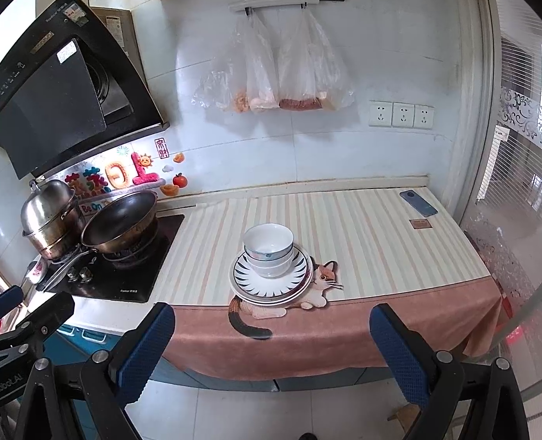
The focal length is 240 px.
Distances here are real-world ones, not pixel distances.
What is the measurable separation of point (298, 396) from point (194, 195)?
1053 millimetres

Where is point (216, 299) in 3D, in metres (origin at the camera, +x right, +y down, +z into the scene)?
(-0.136, 0.198, 0.568)

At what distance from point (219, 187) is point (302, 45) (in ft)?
1.950

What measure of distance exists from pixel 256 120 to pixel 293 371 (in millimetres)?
762

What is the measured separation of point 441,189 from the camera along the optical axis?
0.820 meters

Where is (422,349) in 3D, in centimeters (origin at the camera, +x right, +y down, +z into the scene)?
(5.7, 4.7, 6.6)

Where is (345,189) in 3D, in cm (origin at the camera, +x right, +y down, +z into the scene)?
(28.3, -11.8, 88.2)

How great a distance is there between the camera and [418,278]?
525mm

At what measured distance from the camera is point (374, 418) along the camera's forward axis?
770mm

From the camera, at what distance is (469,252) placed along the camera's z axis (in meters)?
0.549

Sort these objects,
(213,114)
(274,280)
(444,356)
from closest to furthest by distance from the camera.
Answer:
1. (444,356)
2. (274,280)
3. (213,114)

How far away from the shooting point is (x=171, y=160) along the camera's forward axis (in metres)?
0.828

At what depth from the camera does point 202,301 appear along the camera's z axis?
0.567 metres

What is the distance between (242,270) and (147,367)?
52.1 cm

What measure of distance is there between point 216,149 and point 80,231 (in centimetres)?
65.0

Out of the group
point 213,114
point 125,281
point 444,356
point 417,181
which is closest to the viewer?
point 444,356

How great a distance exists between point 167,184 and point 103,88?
0.470m

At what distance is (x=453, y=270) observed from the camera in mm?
517

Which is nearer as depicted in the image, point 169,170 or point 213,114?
point 213,114

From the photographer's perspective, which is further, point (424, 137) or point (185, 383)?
point (185, 383)

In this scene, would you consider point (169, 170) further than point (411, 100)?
Yes

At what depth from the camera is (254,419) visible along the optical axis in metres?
0.862

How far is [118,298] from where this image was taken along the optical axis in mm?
586
